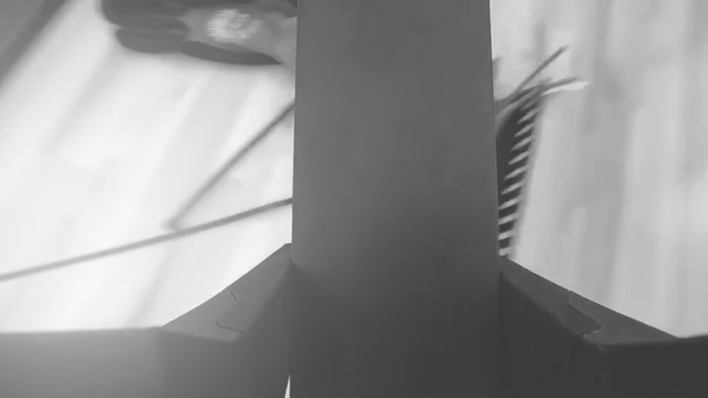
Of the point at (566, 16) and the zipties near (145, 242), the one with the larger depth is the point at (566, 16).
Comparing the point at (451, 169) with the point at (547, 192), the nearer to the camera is the point at (451, 169).
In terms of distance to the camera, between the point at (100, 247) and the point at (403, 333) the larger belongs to the point at (100, 247).
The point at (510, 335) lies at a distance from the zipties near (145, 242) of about 27 cm.
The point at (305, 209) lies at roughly 9 cm from the camera.
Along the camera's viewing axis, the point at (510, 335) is 8 cm out.
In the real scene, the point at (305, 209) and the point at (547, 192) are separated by 30 cm, point to point.
